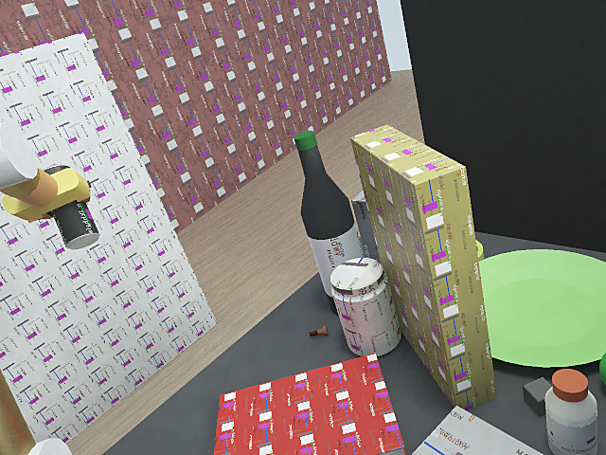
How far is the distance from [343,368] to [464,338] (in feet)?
0.63

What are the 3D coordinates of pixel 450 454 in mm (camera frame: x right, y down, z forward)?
(154, 237, 503)

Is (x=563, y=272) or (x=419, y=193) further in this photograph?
(x=563, y=272)

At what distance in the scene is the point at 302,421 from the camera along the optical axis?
1.957ft

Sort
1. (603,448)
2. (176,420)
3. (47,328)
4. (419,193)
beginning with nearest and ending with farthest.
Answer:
1. (419,193)
2. (603,448)
3. (176,420)
4. (47,328)

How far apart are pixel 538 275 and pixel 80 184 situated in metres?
0.70

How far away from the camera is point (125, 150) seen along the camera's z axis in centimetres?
183.1

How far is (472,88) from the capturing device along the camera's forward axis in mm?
984

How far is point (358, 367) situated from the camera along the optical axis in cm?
64.9

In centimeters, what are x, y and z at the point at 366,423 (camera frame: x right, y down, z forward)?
(7.5, 23.0, 56.8)

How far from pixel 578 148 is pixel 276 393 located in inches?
27.96

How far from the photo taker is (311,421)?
0.59 meters

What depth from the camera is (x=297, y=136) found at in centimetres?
68.3

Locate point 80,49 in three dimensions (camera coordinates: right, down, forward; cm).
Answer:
(-76.9, -61.5, 167.1)

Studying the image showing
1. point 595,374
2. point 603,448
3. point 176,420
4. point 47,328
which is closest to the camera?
point 603,448

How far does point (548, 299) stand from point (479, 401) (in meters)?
0.21

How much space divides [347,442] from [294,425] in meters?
0.07

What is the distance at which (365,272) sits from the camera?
656 millimetres

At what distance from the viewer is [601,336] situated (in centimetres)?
59.8

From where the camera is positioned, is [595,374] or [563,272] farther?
[563,272]

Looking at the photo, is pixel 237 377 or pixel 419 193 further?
pixel 237 377

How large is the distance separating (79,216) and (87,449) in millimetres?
1397

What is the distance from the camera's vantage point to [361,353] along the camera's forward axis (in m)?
0.69
